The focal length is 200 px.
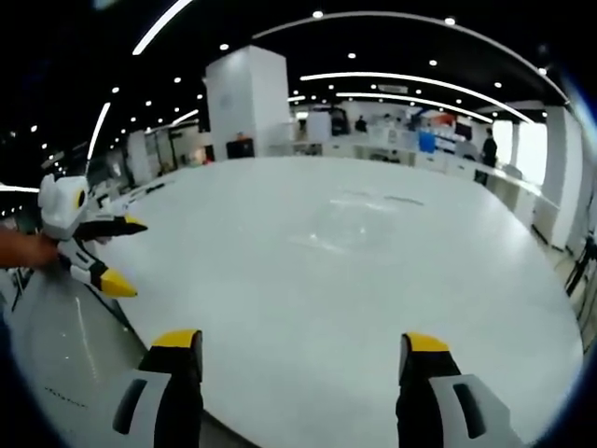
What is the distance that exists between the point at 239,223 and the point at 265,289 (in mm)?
213

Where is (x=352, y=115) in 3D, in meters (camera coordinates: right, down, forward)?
(1.507, -3.458, 4.669)

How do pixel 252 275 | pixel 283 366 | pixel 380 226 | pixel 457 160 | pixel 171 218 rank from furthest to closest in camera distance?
1. pixel 457 160
2. pixel 171 218
3. pixel 380 226
4. pixel 252 275
5. pixel 283 366

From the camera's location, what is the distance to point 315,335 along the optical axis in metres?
0.187

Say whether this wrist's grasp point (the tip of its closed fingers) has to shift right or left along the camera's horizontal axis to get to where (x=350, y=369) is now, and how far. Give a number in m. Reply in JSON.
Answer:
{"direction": "right", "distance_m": 0.036}

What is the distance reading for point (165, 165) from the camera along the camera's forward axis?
158.17 inches

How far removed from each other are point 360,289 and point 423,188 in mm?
571

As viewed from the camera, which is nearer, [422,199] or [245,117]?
[422,199]

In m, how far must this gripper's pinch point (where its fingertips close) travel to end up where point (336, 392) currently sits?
0.082

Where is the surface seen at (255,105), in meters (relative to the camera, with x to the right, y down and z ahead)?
(-0.572, -1.727, 2.131)

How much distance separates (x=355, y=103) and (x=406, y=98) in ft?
4.953

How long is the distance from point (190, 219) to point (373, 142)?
2297 mm

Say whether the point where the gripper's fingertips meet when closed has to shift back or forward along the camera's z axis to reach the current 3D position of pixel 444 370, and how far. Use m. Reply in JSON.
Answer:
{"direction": "back", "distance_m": 0.074}

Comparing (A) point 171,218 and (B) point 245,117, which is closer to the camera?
(A) point 171,218

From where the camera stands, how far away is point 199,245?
347 millimetres

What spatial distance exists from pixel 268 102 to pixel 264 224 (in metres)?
2.679

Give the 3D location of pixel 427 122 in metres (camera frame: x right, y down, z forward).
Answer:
(3.535, -3.153, 3.880)

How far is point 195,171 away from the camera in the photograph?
1148mm

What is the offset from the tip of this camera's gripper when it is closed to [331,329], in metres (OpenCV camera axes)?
(0.023, 0.041, 0.064)

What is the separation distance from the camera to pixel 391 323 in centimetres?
18.7

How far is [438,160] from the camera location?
1.747m

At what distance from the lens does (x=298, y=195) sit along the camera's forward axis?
21.29 inches

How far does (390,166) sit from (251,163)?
0.786m

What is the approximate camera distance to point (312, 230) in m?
0.372

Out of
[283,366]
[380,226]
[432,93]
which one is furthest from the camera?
[432,93]

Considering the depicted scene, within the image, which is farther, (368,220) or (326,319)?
(368,220)

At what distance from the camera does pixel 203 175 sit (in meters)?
0.940
